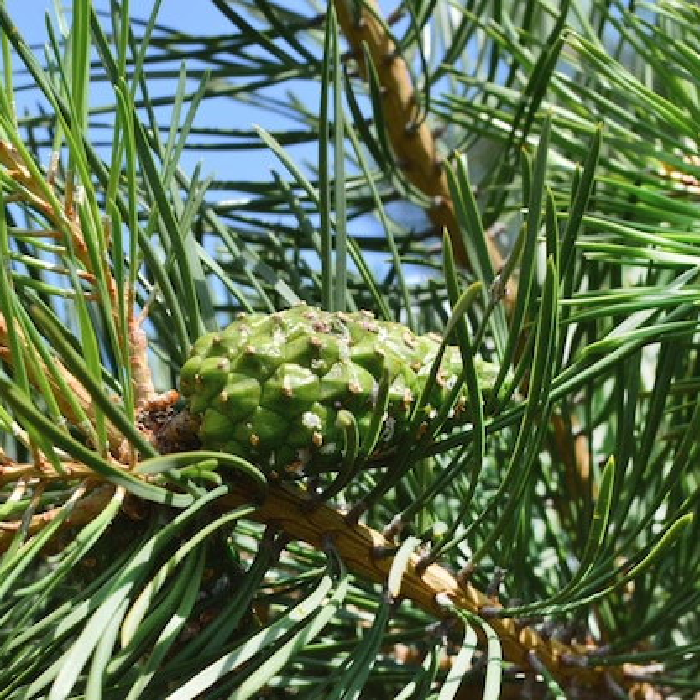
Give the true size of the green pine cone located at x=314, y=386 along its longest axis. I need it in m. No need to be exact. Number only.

0.04

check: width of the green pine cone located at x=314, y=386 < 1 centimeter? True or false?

False.

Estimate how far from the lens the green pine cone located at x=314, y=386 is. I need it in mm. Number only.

260

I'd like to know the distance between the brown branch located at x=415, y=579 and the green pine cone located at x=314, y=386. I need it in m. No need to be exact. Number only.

0.05

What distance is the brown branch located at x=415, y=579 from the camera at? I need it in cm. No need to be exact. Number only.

29

